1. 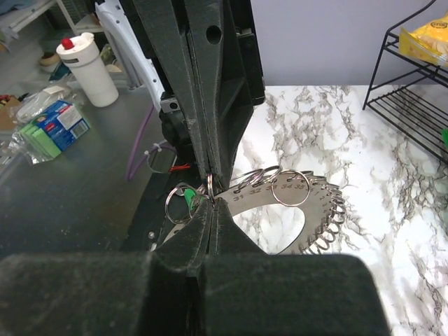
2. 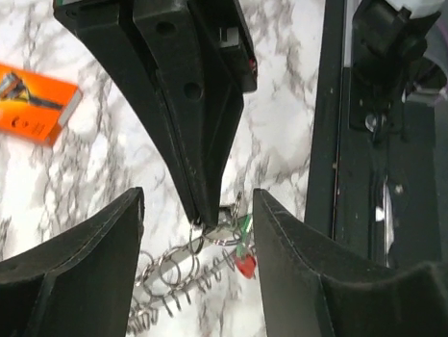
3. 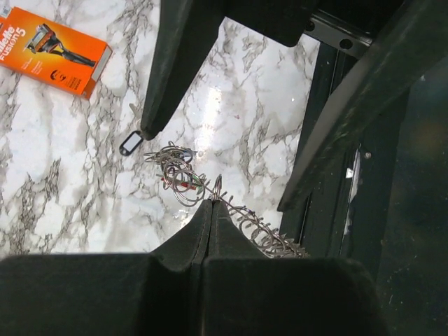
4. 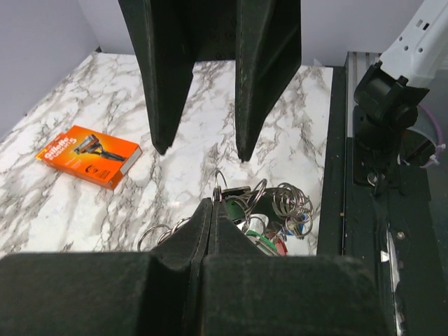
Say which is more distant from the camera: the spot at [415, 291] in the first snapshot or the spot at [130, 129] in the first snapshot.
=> The spot at [130, 129] in the first snapshot.
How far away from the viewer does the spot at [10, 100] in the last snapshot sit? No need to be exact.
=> 0.64 m.
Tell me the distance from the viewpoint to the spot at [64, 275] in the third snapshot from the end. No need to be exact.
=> 0.07 m.
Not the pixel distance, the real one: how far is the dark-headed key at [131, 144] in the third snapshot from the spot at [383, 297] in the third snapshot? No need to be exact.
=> 0.47 m.
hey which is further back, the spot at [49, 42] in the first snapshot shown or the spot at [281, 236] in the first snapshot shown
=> The spot at [49, 42] in the first snapshot shown.
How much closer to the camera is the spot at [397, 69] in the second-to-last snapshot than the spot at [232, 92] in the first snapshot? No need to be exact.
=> 0.09 m.
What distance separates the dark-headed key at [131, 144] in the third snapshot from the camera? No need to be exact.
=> 0.45 m.
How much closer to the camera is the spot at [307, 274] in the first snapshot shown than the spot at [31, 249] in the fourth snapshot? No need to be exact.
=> 0.41 m.
